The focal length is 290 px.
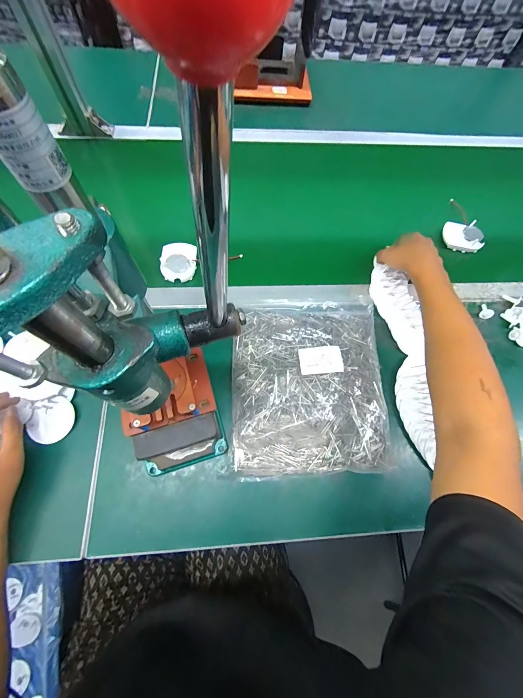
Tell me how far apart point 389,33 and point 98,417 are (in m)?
2.225

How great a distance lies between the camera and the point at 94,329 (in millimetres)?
149

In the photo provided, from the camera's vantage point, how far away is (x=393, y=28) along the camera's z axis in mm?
1472

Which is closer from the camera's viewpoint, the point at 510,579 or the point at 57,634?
the point at 510,579

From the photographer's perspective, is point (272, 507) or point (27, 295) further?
point (272, 507)

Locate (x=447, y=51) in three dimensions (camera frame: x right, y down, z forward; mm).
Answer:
(1023, -1629, 1577)

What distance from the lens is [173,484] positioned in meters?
0.384

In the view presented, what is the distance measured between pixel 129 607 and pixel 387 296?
65.9 cm

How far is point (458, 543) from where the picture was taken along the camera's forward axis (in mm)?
202

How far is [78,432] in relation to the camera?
39.5 centimetres

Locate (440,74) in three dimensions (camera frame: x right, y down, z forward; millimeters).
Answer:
(844, -1294, 1353)

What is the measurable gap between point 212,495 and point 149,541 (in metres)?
0.093

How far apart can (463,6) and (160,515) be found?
245.3cm

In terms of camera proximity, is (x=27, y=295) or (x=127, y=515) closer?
(x=27, y=295)

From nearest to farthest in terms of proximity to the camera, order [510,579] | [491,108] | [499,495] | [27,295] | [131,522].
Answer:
[27,295] → [510,579] → [499,495] → [131,522] → [491,108]

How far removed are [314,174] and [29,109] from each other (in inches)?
23.50

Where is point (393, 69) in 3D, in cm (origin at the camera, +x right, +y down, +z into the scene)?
(61.8, -131.1, 134.9)

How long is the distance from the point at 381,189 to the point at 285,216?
212 millimetres

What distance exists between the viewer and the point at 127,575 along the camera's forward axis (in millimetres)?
480

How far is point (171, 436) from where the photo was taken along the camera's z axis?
1.153ft

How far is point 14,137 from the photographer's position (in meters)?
0.141

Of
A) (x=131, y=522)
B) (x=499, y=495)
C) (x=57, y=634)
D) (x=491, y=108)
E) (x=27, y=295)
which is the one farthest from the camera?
(x=491, y=108)

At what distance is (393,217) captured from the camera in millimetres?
607
